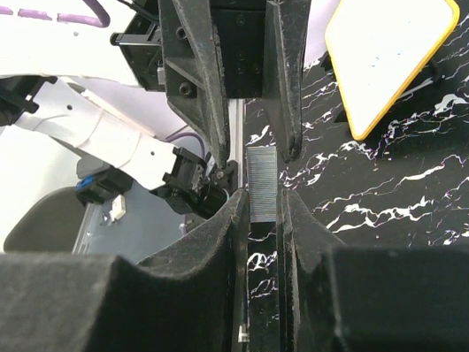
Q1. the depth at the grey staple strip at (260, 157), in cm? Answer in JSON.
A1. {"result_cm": 14.7}

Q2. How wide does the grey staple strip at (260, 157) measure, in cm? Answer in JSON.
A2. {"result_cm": 1.2}

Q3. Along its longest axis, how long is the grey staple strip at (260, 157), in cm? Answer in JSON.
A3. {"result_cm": 3.1}

